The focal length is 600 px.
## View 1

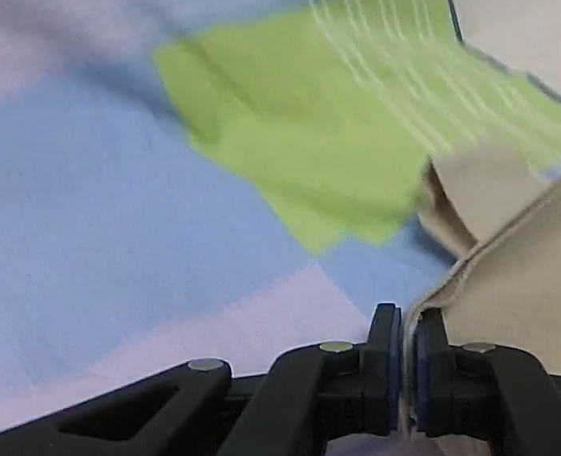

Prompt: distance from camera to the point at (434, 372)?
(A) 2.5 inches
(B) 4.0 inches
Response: B

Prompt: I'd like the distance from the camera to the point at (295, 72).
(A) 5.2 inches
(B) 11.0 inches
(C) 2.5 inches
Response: B

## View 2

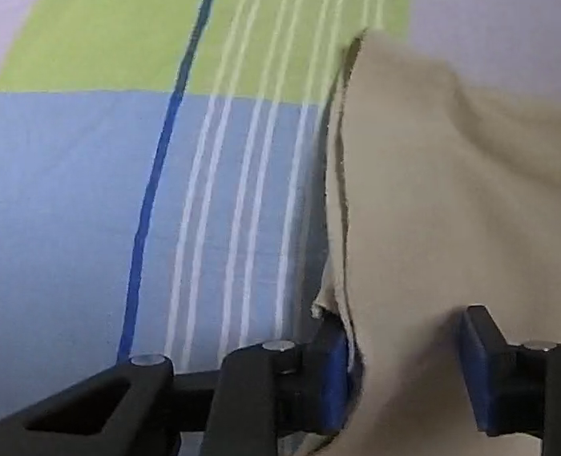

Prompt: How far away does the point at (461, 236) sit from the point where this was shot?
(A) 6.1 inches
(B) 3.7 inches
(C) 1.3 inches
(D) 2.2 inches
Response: A

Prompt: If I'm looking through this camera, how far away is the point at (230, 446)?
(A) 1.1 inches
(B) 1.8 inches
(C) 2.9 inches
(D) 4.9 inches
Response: C

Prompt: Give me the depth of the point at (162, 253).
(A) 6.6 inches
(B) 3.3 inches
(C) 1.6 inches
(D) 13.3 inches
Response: A

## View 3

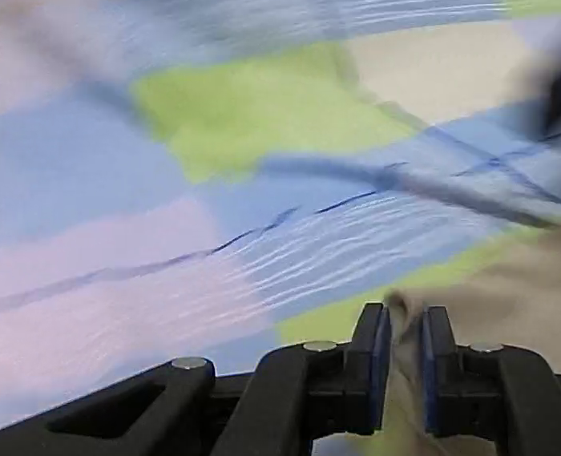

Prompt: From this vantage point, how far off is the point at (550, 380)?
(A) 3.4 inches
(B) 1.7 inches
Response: A

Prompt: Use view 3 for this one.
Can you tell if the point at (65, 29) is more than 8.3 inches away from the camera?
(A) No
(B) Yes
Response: B

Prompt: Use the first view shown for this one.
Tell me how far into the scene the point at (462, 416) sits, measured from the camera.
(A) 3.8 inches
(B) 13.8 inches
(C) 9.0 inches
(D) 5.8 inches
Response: A

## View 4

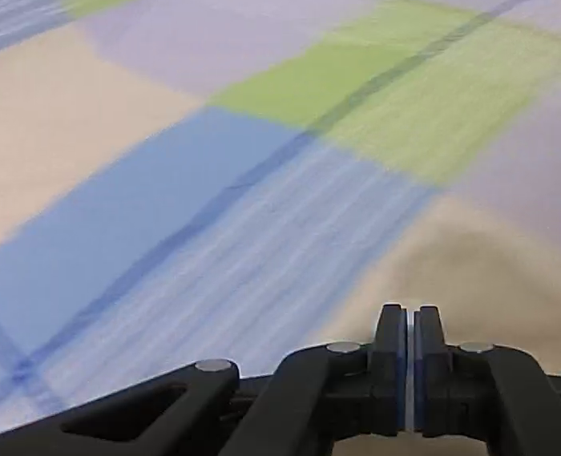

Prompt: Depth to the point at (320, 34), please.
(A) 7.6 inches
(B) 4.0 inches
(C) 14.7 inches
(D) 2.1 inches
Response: C

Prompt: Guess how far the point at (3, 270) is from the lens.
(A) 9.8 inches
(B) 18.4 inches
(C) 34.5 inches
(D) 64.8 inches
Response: A

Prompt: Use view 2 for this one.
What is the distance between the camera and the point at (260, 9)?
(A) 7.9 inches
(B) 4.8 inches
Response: A

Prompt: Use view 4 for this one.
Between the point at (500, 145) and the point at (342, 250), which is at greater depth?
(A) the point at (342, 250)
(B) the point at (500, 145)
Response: B

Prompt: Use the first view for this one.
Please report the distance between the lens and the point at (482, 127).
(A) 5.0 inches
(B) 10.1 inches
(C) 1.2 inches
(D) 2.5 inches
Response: B

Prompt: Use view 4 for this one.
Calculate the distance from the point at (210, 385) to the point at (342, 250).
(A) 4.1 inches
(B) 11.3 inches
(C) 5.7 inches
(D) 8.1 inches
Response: C

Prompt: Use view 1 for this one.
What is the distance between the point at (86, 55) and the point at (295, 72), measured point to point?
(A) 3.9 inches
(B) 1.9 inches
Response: A

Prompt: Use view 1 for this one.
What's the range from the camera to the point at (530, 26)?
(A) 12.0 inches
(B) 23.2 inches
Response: A

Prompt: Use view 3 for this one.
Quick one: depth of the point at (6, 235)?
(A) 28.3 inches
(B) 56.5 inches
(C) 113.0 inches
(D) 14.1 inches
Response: D

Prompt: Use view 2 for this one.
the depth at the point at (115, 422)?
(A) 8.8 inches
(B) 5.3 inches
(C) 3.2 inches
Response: C

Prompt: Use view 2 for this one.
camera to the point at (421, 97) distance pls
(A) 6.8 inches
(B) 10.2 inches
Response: A

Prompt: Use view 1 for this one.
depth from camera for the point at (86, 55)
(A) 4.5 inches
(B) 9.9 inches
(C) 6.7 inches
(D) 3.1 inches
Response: B

